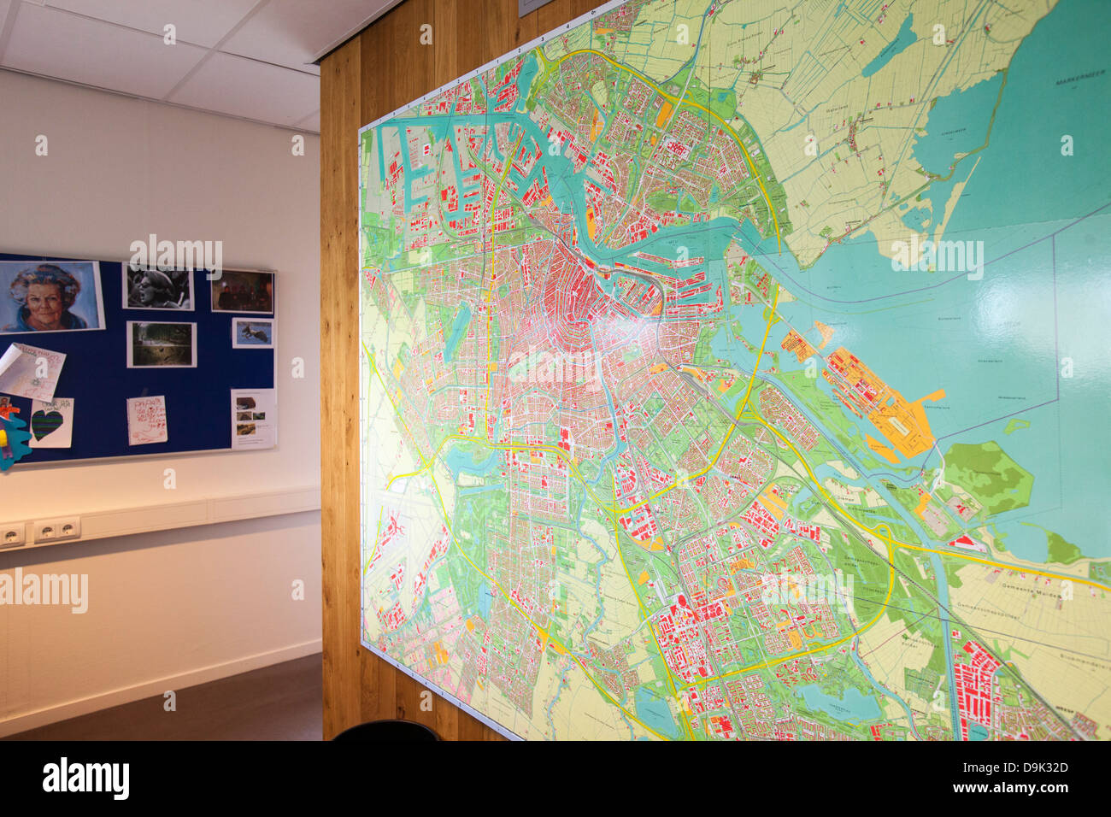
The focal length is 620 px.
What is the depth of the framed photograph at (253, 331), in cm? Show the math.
Edges: (231, 332), (273, 332)
Physical span ≈ 24.3 cm
Span in pixels = 273 - 231 = 42 px
Depth = focal length × physical span / span in pixels = 620 × 24.3 / 42 = 358.7 cm
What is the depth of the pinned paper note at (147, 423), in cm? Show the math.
Edges: (147, 396), (147, 444)
Physical span ≈ 25.0 cm
Span in pixels = 444 - 396 = 48 px
Depth = focal length × physical span / span in pixels = 620 × 25.0 / 48 = 322.9 cm
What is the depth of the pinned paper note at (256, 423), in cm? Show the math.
Edges: (253, 389), (253, 449)
Physical span ≈ 35.0 cm
Span in pixels = 449 - 389 = 60 px
Depth = focal length × physical span / span in pixels = 620 × 35.0 / 60 = 361.7 cm
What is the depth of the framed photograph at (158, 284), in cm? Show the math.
Edges: (122, 287), (192, 289)
Physical span ≈ 36.4 cm
Span in pixels = √((192 - 122)² + (289 - 287)²) = 70 px
Depth = focal length × physical span / span in pixels = 620 × 36.4 / 70 = 322.4 cm
